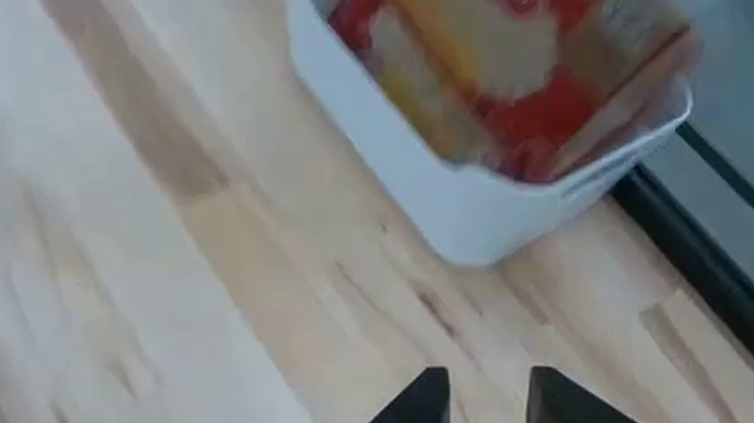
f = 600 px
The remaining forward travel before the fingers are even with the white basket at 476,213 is 17cm.
